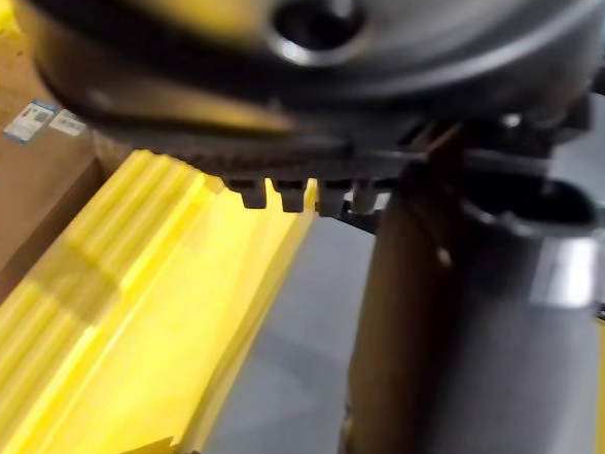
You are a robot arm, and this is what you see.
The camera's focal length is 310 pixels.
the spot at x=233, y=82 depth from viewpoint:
4.6 cm
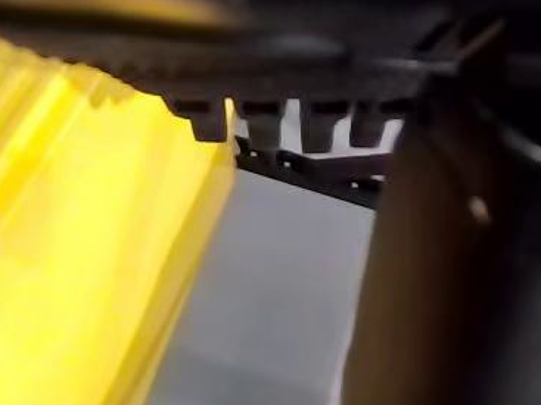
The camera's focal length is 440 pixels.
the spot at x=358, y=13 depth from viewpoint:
4.7 cm
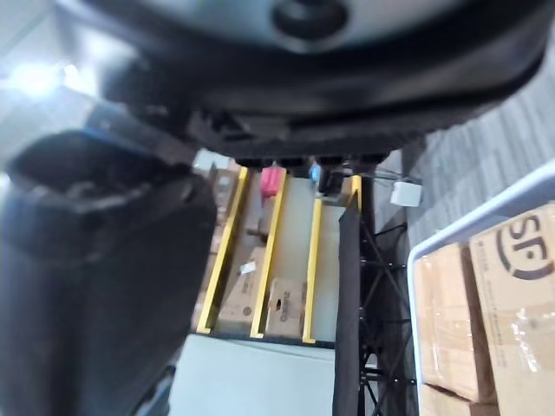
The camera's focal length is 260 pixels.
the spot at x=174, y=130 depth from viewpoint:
5.6 cm
